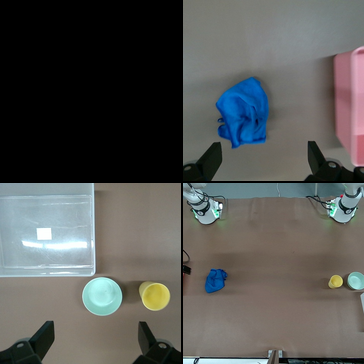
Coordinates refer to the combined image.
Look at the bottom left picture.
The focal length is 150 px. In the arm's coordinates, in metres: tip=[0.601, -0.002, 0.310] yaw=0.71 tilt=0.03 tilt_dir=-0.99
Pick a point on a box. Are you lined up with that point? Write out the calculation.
Box: pixel (44, 258)
Going straight down, the gripper lands at: (102, 282)
Offset right in the picture ≈ -0.182 m
Offset up in the picture ≈ 0.083 m
Picture right, in the arm's axes = (cos(yaw), sin(yaw)) = (cos(0.71), sin(0.71)) = (0.758, 0.652)
Picture up, in the arm's axes = (-sin(yaw), cos(yaw)) = (-0.652, 0.758)
Move = offset right × picture right + offset up × picture up = -0.182 × (0.758, 0.652) + 0.083 × (-0.652, 0.758) = (-0.192, -0.056) m
Target = tip + move = (0.601, -0.002) + (-0.192, -0.056) = (0.409, -0.058) m
Length of the move = √((-0.192)² + (-0.056)²) = 0.200 m
Lined up (within 0.02 m)? 0.200 ≥ 0.02, so no
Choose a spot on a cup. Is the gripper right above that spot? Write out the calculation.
Cup: pixel (154, 295)
Going straight down, the gripper lands at: (102, 282)
Offset right in the picture ≈ 0.163 m
Offset up in the picture ≈ -0.041 m
Picture right, in the arm's axes = (cos(yaw), sin(yaw)) = (cos(0.71), sin(0.71)) = (0.758, 0.652)
Picture up, in the arm's axes = (-sin(yaw), cos(yaw)) = (-0.652, 0.758)
Move = offset right × picture right + offset up × picture up = 0.163 × (0.758, 0.652) + (-0.041) × (-0.652, 0.758) = (0.150, 0.075) m
Target = tip + move = (0.601, -0.002) + (0.150, 0.075) = (0.751, 0.073) m
Length of the move = √(0.150² + 0.075²) = 0.168 m
Lined up (within 0.02 m)? 0.168 ≥ 0.02, so no
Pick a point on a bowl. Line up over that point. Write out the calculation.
Bowl: pixel (102, 296)
Going straight down, the gripper lands at: (102, 282)
Offset right in the picture ≈ -0.003 m
Offset up in the picture ≈ -0.045 m
Picture right, in the arm's axes = (cos(yaw), sin(yaw)) = (cos(0.71), sin(0.71)) = (0.758, 0.652)
Picture up, in the arm's axes = (-sin(yaw), cos(yaw)) = (-0.652, 0.758)
Move = offset right × picture right + offset up × picture up = -0.003 × (0.758, 0.652) + (-0.045) × (-0.652, 0.758) = (0.027, -0.036) m
Target = tip + move = (0.601, -0.002) + (0.027, -0.036) = (0.628, -0.038) m
Length of the move = √(0.027² + (-0.036)²) = 0.045 m
Lined up before the move (within 0.02 m)? 0.045 ≥ 0.02, so no
